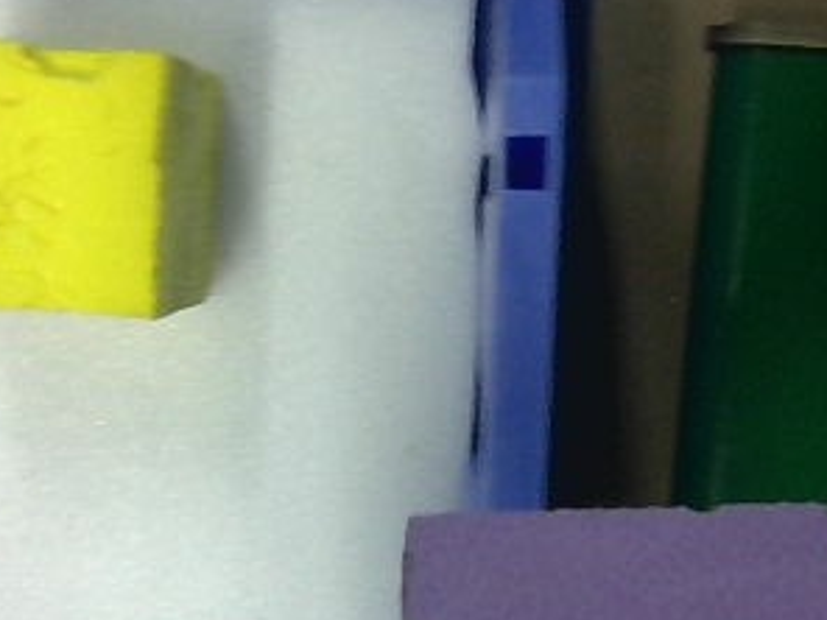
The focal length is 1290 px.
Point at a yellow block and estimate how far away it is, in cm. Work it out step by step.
Pixel: (54, 171)
Endpoints: (41, 308), (65, 52)
Size in pixels = sqrt((65 - 41)**2 + (308 - 52)**2) = 257 px
Physical size ~ 6.0 cm
Depth = focal length * physical size / size in pixels = 1290 * 6.0 / 257 = 30.1 cm
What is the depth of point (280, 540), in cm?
35.1
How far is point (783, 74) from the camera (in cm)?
30.9
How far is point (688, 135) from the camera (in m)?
0.373
